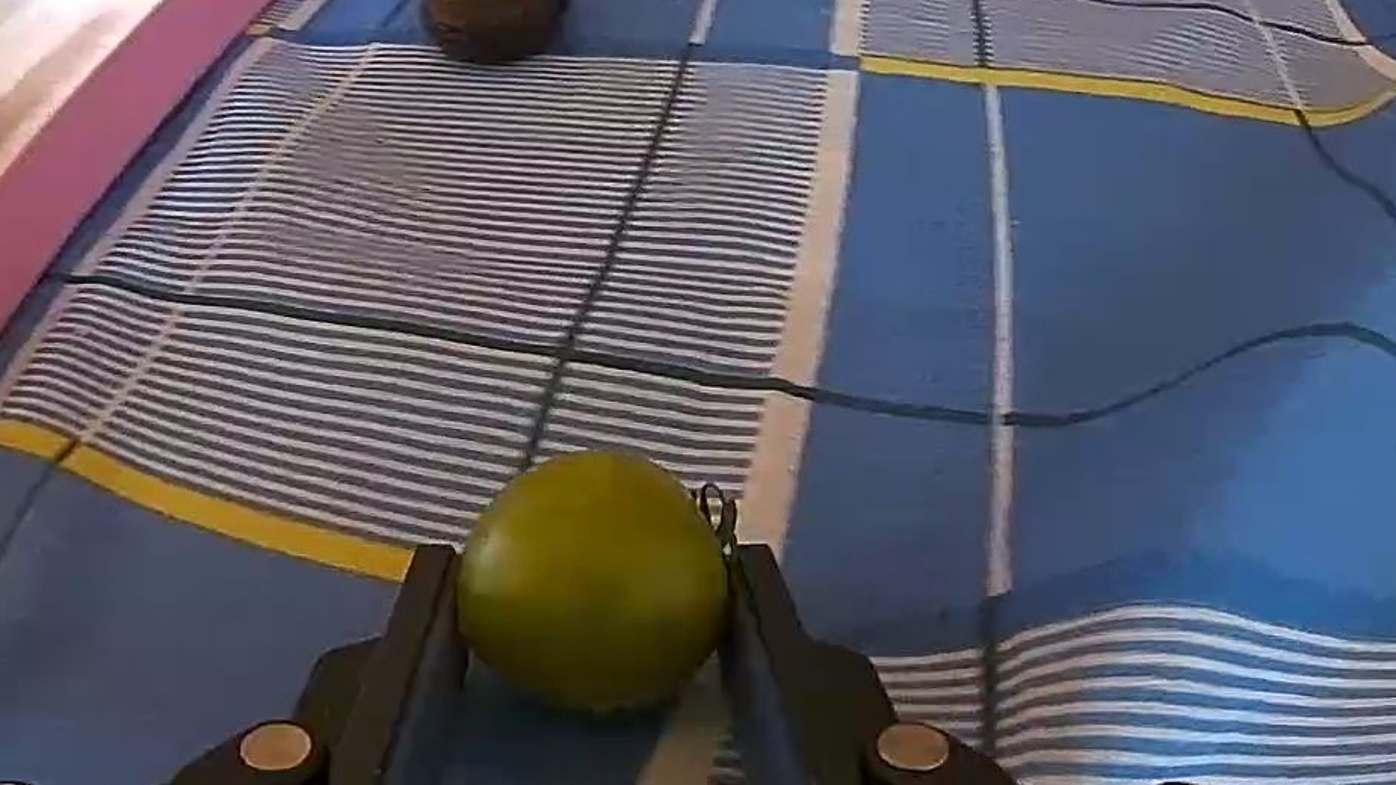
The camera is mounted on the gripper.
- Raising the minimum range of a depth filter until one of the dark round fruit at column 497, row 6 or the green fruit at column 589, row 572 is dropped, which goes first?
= the green fruit
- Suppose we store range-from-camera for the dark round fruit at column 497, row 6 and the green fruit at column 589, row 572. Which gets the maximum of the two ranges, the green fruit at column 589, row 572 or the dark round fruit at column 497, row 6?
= the dark round fruit
